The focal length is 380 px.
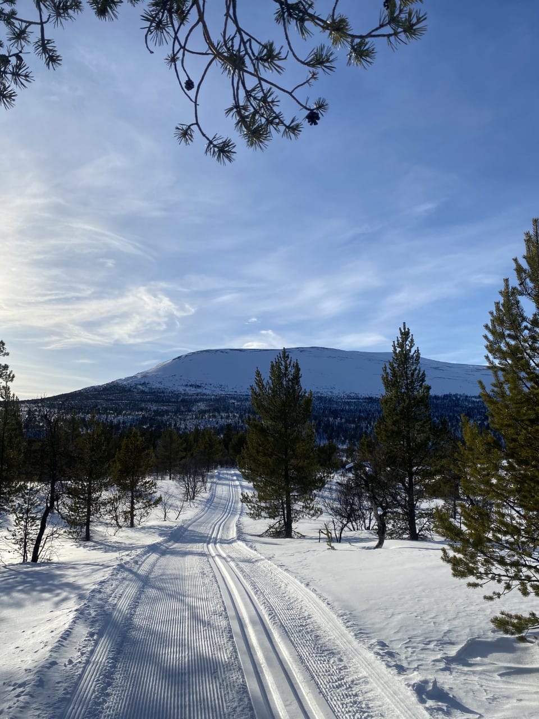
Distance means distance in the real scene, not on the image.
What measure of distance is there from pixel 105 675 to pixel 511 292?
22.1ft

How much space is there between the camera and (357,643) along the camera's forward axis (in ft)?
16.8

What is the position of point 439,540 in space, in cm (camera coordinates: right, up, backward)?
(882, -934, -1981)

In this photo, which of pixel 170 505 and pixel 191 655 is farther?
pixel 170 505

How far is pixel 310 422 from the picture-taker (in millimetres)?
20188

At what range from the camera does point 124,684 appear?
12.9 ft

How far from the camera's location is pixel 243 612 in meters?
6.19

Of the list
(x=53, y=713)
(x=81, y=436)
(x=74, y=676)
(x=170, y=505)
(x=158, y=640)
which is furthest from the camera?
(x=170, y=505)

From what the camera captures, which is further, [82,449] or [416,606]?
[82,449]

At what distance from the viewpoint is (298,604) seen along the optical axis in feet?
22.2

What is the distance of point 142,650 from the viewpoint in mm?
4730

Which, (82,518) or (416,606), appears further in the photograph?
(82,518)

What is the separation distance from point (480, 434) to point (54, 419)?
1555 cm

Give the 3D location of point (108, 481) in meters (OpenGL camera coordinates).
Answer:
(-9.58, -7.24, -22.81)

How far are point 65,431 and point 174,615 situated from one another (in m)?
12.5

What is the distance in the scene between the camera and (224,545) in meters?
15.7

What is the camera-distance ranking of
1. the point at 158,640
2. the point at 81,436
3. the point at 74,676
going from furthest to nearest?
the point at 81,436, the point at 158,640, the point at 74,676

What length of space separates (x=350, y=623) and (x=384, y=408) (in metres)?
12.6

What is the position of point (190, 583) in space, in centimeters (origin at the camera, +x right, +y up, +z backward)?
(-171, -486, -832)

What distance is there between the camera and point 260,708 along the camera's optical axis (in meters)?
3.57

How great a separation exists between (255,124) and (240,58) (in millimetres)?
426

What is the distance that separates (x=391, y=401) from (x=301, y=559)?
8607mm

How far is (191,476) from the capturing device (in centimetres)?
4500
